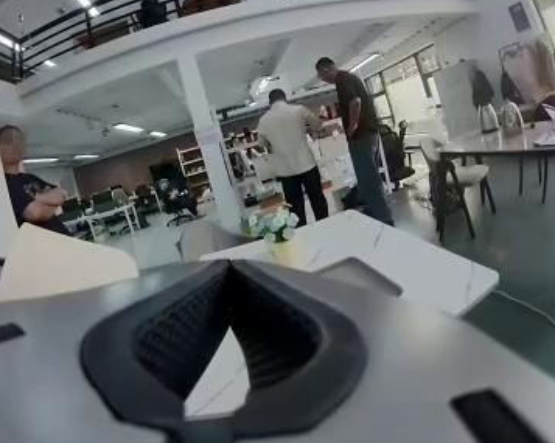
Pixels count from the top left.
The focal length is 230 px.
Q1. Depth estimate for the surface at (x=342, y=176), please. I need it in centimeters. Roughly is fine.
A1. 326 cm from the camera.

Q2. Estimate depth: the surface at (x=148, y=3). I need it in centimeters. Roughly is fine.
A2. Estimated at 192 cm.

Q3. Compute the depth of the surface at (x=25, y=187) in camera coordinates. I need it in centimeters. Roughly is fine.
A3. Its depth is about 82 cm.

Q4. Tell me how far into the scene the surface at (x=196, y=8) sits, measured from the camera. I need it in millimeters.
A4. It's 2120 mm away.

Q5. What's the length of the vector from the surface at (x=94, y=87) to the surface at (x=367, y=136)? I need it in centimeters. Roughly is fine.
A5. They're about 312 cm apart.

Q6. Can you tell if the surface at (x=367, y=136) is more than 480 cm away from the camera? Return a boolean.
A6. False

